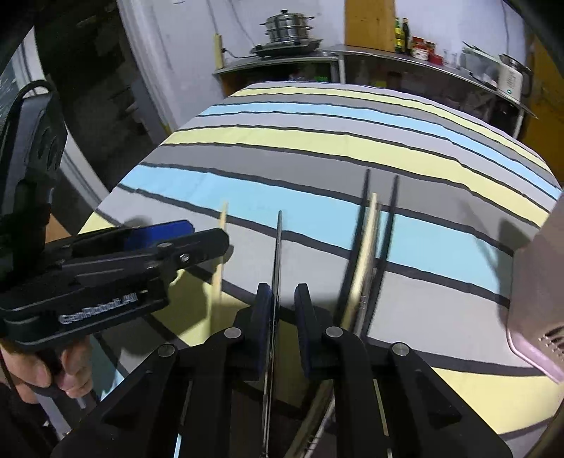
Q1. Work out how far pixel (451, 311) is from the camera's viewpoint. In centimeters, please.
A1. The camera is 9.8 cm from pixel (451, 311).

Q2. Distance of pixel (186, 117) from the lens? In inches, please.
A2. It's 40.6 in away.

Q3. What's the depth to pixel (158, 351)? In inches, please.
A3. Around 2.4 in.

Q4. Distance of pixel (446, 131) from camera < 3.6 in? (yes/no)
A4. no

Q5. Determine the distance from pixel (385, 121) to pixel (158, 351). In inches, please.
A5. 12.9 in or so.

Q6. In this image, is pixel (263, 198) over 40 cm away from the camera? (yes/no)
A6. no

